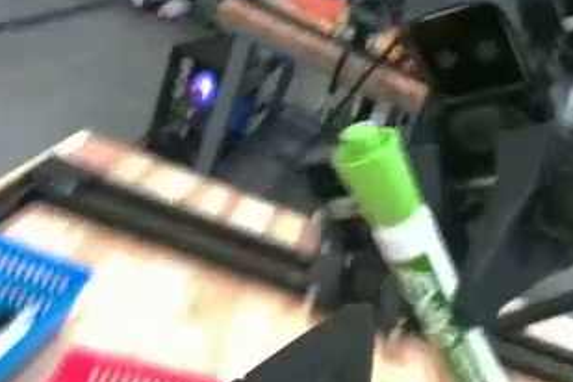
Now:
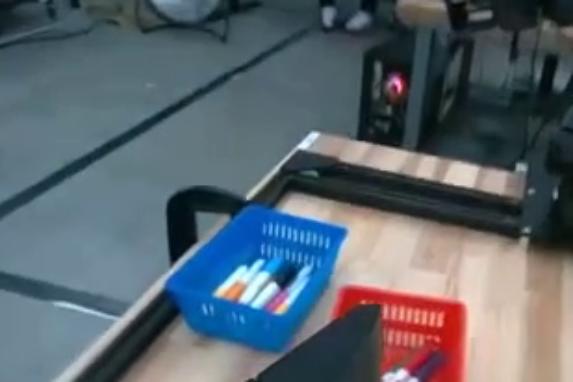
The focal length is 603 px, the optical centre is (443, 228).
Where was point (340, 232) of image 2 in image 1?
[85, 274]
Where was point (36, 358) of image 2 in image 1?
out of view
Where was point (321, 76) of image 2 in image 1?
[117, 57]
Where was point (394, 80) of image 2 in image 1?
[201, 83]
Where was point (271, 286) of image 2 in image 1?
out of view
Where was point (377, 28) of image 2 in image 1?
[193, 21]
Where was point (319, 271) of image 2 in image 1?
[46, 319]
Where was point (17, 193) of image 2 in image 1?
out of view
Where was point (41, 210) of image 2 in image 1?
out of view
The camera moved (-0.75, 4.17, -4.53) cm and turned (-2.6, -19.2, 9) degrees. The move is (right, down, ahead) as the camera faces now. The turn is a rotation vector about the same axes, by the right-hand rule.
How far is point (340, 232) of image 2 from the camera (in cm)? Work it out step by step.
Match in image 1: (85, 274)
Lens distortion: small
With the camera's turn undone = (85, 274) rotated by (2.6, 19.2, -9) degrees = (328, 276)
Shift in y = 276 - 232 = 44 px
Pixels from centre = 276 - 228 = 48 px
Depth = (focal length · move down - pixels from centre · move ahead) / shift = (603 · 4.17 - 48 · (-4.53)) / 44 = (2514.51 - (-217.44)) / 44 = 2731.95 / 44 = 62.1 cm
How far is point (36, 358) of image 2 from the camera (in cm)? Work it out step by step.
Match in image 1: out of view, so can't triangulate
Depth by eye ≈ 160.4 cm
